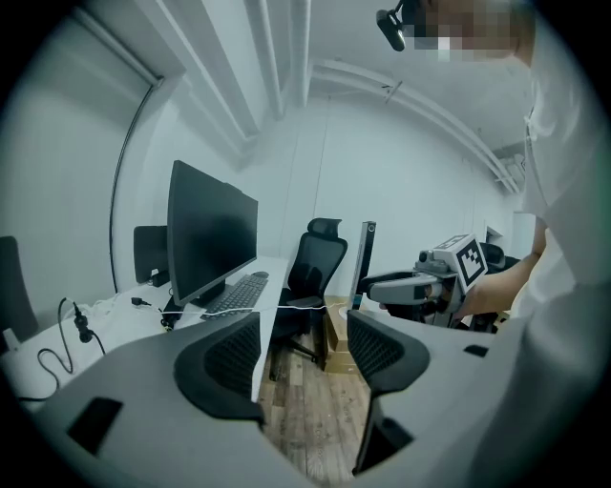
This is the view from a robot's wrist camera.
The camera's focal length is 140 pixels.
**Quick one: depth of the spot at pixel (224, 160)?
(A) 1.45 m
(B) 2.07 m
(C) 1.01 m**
C

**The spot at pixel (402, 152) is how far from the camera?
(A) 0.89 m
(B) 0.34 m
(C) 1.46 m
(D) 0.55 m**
C

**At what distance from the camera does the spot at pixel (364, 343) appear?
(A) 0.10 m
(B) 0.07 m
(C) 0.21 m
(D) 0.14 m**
B

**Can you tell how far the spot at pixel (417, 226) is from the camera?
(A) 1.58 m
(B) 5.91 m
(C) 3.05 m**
A

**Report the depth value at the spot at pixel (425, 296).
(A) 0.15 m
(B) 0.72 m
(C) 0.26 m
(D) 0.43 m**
A

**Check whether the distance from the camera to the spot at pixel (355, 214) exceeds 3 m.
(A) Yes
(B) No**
B

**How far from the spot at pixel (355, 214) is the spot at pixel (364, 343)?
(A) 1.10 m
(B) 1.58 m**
B

